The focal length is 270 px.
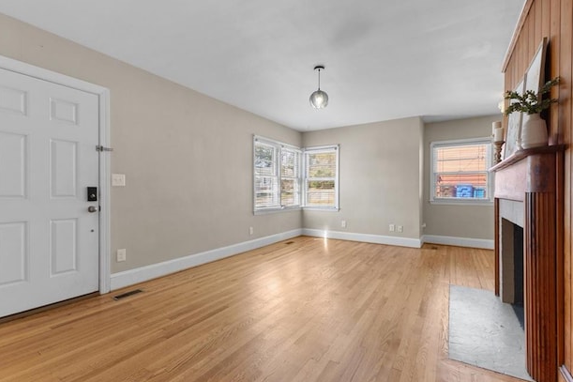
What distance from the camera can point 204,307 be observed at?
8.16ft

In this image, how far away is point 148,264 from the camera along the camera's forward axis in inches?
127

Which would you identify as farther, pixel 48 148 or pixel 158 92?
pixel 158 92

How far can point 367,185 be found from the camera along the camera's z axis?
565 centimetres

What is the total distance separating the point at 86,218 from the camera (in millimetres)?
2691

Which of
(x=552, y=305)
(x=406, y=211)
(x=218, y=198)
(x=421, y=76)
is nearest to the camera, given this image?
(x=552, y=305)

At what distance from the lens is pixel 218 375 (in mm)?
1568

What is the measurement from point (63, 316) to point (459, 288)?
3.91m

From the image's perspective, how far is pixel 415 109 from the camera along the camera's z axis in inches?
183

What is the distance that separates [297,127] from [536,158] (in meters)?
4.85

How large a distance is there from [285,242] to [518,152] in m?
4.39

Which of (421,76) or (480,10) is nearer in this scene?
(480,10)

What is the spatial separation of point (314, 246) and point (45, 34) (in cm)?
461

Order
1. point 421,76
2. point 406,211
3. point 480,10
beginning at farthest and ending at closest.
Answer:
point 406,211 > point 421,76 > point 480,10

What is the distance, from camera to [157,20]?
7.39ft

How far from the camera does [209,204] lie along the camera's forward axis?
13.3 feet

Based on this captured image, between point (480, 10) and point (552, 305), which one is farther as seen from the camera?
point (480, 10)

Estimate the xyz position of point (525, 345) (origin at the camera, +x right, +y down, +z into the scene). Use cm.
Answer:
(151, 98, 172)

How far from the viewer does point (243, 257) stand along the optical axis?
170 inches

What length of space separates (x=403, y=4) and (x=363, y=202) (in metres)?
4.07

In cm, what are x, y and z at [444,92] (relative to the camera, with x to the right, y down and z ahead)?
(223, -139, 385)

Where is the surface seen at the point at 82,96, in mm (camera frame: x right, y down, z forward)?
(-2034, -940, 2653)

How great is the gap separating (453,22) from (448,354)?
2547 millimetres
